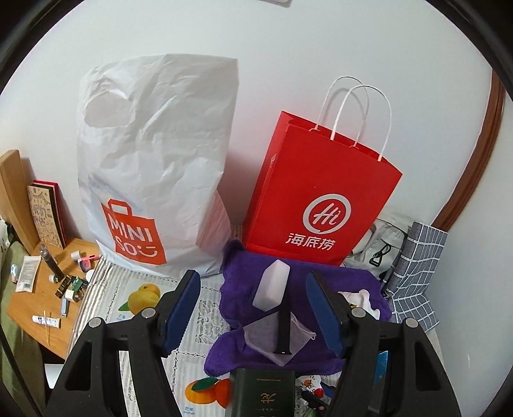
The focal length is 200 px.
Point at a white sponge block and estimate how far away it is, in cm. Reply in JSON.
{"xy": [271, 287], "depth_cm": 29.7}
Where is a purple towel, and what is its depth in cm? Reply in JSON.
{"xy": [243, 268], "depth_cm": 34.1}
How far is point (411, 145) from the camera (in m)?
0.340
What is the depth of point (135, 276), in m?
0.291
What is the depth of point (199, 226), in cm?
20.9
